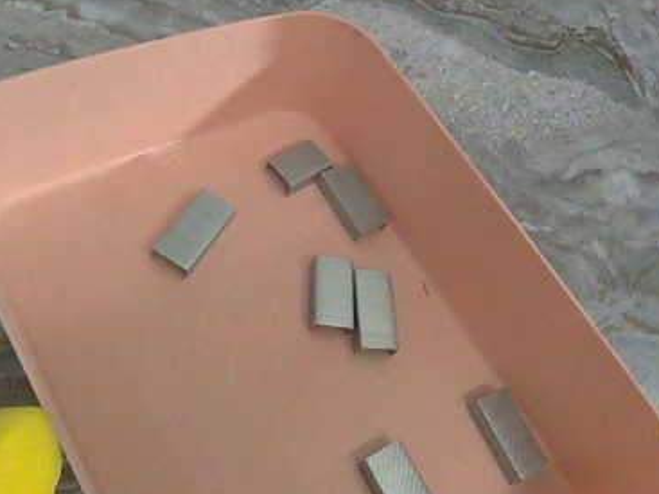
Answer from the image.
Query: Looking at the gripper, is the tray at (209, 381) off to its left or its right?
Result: left
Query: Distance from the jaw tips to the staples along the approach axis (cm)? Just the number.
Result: 11.1
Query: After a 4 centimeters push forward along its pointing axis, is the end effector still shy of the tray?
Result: Yep.
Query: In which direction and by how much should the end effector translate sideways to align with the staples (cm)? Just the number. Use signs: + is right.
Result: -0.4
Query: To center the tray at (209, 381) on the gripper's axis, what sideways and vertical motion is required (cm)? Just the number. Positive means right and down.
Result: (-4.9, 6.1)
